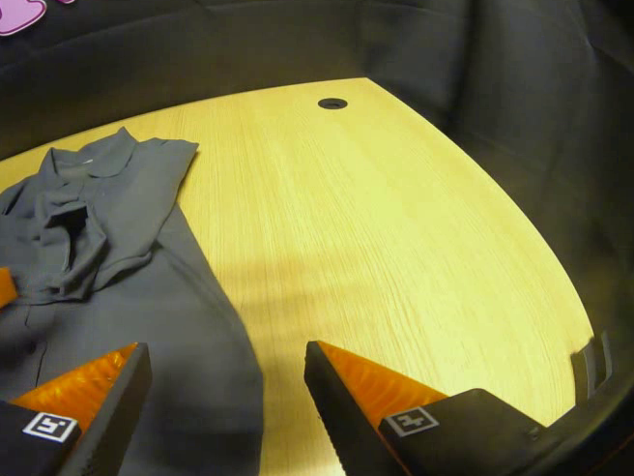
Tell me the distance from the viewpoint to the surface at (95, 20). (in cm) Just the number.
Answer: 29.4
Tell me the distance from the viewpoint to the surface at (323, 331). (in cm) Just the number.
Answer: 22.9
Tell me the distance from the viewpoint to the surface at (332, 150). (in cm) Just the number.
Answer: 40.1
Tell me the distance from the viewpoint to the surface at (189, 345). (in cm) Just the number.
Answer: 21.1
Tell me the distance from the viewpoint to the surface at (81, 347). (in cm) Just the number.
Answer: 19.6
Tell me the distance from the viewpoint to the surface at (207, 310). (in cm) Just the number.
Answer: 23.5
